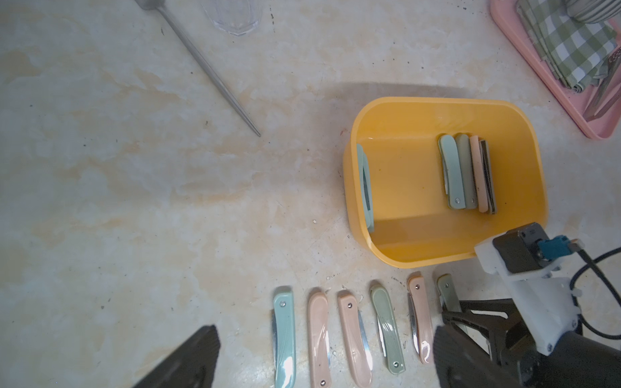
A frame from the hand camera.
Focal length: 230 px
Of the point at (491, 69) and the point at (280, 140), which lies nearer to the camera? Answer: The point at (280, 140)
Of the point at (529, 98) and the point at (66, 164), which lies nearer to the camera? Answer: The point at (66, 164)
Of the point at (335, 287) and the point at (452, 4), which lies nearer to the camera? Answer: The point at (335, 287)
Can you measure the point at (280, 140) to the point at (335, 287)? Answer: 6.9 in
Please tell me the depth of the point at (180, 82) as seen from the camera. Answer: 10.1 in
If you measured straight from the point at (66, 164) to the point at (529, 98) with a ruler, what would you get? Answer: 24.6 in
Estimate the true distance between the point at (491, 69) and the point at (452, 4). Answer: 4.4 in
